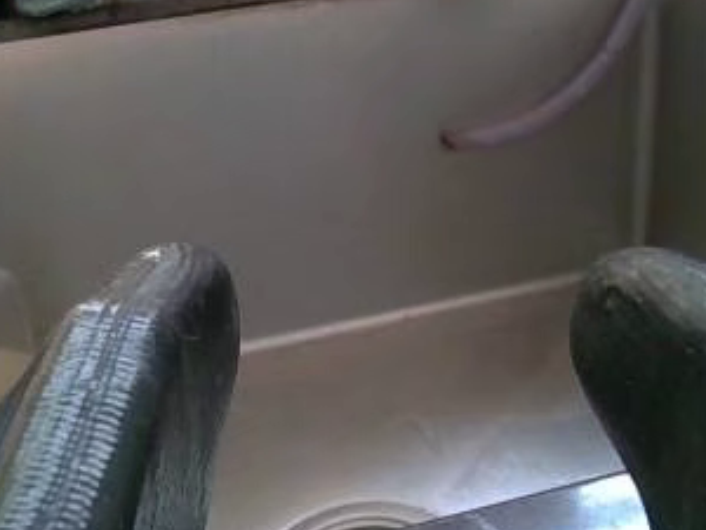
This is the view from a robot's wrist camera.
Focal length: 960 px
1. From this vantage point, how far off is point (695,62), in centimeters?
That's 53.8 cm.
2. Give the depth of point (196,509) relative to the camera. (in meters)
Its depth is about 0.088 m.
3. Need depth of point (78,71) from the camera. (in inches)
Looks like 19.7 in.
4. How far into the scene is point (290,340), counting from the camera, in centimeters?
Estimated at 60.7 cm.
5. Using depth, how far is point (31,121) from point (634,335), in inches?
Close to 18.4 in.
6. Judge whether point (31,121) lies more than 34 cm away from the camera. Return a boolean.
true
